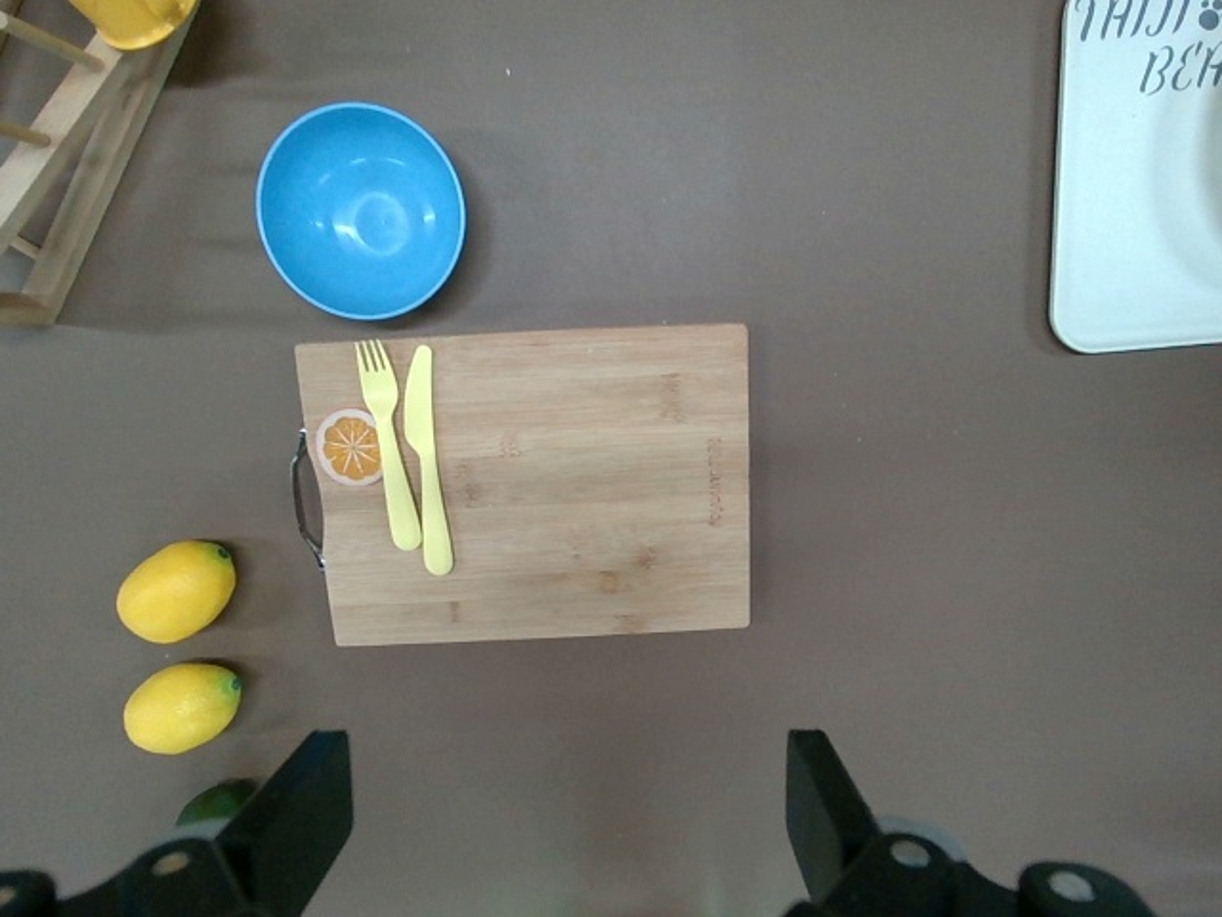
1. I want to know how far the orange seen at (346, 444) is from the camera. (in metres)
0.543
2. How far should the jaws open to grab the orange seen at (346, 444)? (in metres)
0.045
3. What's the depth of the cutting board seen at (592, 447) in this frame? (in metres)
0.552
